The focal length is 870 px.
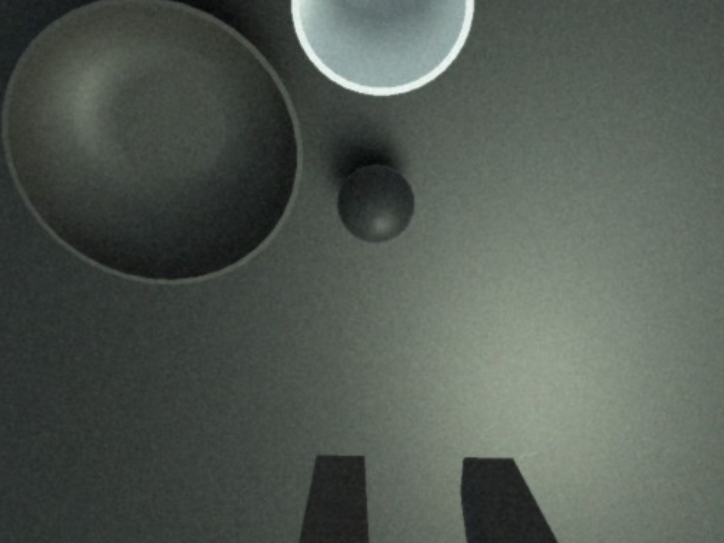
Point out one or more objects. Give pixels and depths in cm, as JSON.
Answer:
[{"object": "cup", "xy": [383, 2], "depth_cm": 44.7}, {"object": "bowl", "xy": [152, 140], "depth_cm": 48.5}, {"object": "ball", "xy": [376, 203], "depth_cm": 45.9}]

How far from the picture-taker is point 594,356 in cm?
54.7

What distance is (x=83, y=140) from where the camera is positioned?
0.481 m

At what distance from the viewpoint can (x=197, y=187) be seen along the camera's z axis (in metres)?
0.497

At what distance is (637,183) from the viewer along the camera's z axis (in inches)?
19.41

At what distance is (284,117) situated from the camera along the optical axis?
452 millimetres

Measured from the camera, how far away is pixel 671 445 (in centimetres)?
57.6

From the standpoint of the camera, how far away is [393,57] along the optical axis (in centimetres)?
40.4

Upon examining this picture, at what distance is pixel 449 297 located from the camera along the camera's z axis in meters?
0.531

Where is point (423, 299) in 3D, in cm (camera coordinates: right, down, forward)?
(3.7, 1.7, 53.2)

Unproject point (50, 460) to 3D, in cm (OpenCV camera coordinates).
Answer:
(-21.5, 13.0, 60.0)

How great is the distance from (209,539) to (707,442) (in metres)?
0.348
